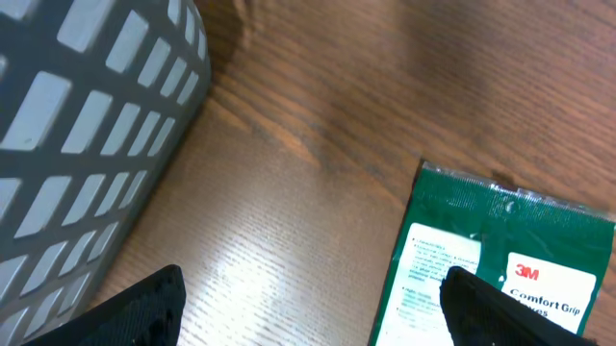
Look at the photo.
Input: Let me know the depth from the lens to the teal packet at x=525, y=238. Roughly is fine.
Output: about 8 inches
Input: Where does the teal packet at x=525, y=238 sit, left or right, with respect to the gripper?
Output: right
